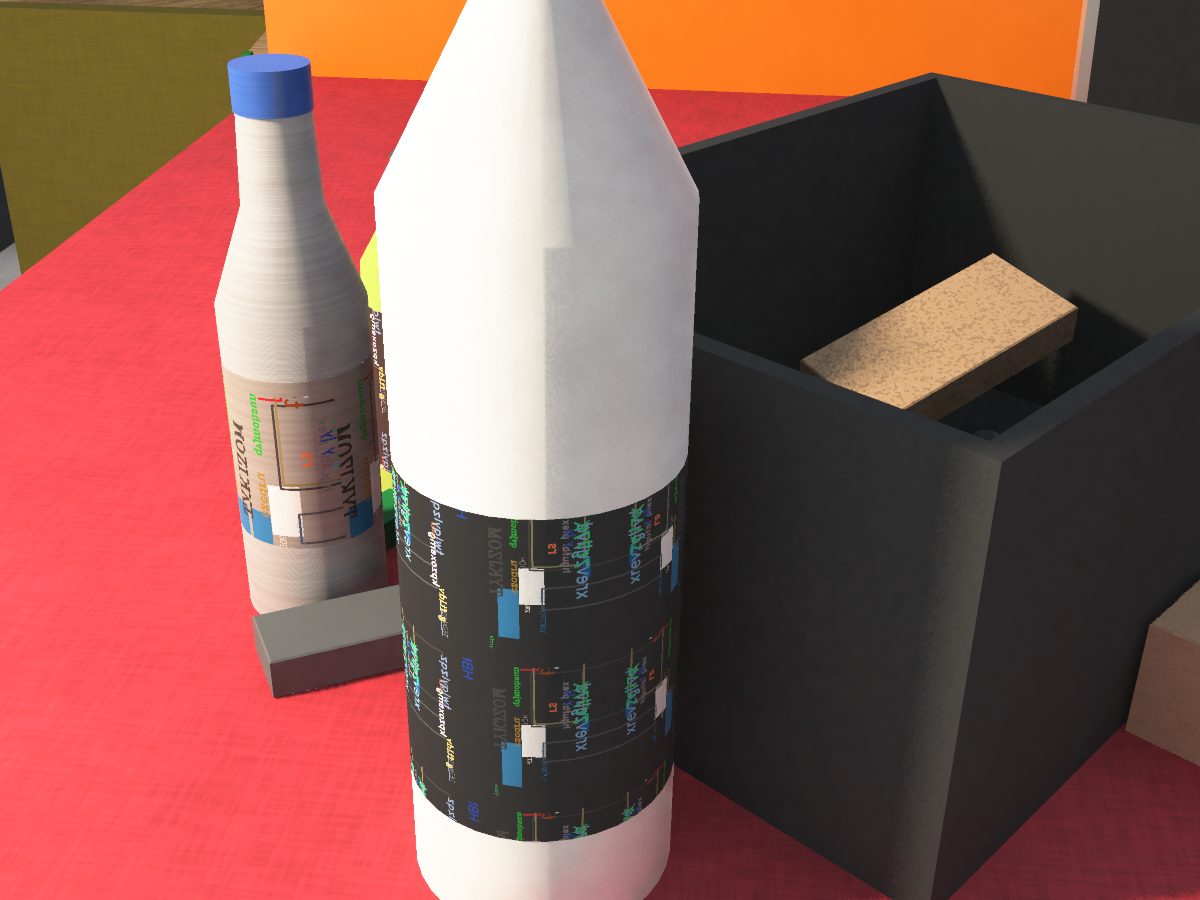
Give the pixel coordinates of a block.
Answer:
(330, 641)

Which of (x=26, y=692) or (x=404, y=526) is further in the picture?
(x=26, y=692)

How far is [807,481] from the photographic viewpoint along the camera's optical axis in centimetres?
43.6

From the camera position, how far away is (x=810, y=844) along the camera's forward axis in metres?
0.492

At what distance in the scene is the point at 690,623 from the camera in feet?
1.630

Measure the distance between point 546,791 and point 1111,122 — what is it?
47.8cm

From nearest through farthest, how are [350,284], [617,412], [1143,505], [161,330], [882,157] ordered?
[617,412] < [1143,505] < [350,284] < [882,157] < [161,330]

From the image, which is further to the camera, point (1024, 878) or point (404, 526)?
point (1024, 878)

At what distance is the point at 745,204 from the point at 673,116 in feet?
2.271

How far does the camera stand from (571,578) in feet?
1.293

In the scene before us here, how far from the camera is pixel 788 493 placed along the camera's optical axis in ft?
1.455

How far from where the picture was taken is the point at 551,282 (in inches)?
13.88

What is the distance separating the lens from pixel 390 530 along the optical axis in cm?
65.8

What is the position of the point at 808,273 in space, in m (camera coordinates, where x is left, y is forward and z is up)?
(-0.109, 0.747, 0.093)

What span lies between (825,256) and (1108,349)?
0.159m

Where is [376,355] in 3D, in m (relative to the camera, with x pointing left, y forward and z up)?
(0.105, 0.670, 0.044)

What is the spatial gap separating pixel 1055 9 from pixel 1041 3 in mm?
15

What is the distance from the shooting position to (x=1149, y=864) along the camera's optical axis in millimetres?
488
